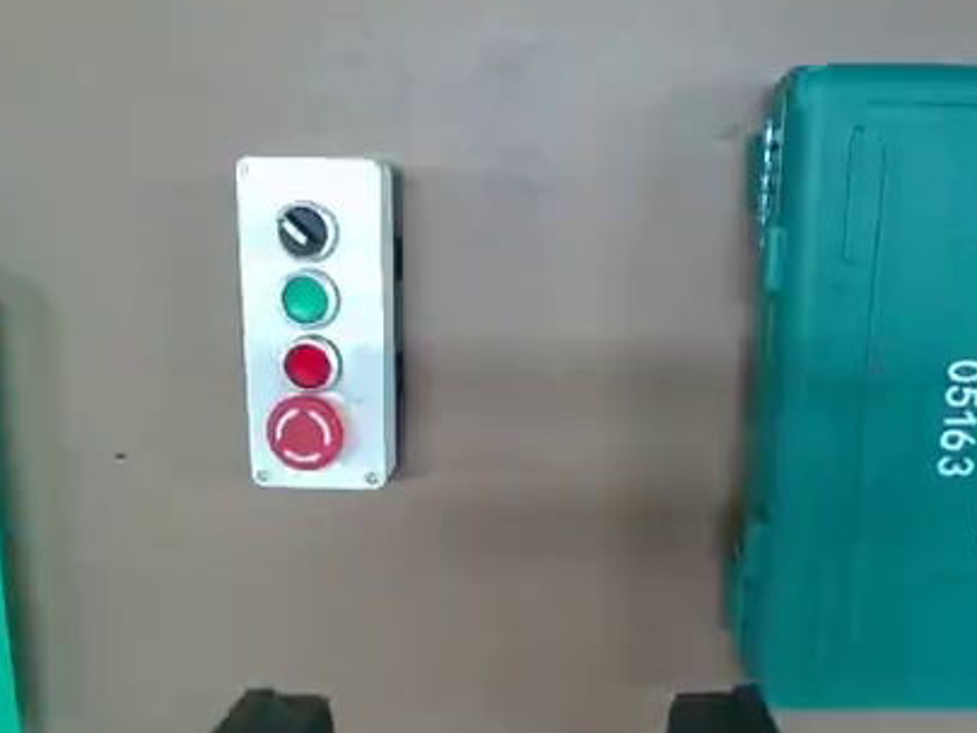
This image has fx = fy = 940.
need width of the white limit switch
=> 7.6 cm
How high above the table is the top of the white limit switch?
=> 8.3 cm
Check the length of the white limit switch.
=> 16.5 cm
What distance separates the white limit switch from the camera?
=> 45.0 cm
